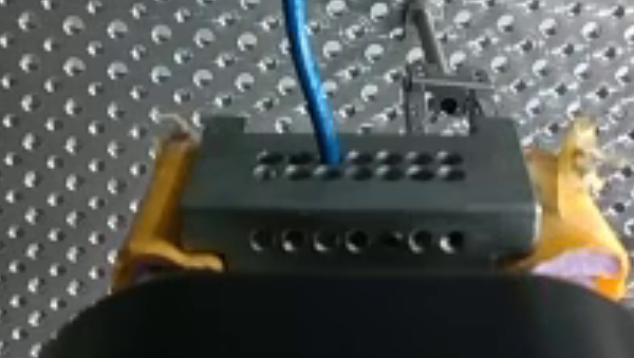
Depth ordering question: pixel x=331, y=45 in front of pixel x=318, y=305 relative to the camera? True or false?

false

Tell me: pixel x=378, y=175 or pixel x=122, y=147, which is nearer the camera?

pixel x=378, y=175

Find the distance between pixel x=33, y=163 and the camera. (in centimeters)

roughly 47.3 cm

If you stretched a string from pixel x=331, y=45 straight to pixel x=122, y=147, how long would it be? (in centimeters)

roughly 11.6 cm

